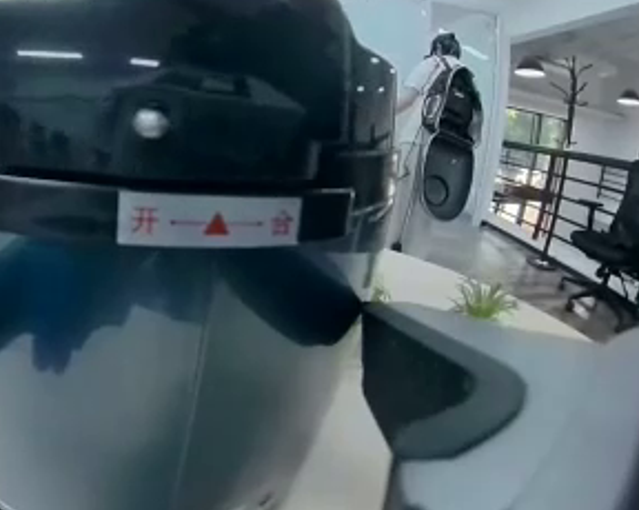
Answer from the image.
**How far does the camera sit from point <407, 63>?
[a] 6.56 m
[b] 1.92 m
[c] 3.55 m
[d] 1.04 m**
c

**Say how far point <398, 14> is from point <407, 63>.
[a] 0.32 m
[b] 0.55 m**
b

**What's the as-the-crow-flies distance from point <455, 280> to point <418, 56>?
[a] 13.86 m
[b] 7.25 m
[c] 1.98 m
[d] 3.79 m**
d

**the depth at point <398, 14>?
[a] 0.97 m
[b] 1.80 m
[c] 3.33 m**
c

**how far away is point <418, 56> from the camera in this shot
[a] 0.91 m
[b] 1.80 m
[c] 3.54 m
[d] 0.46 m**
c

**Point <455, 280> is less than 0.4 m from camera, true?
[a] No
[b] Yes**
a

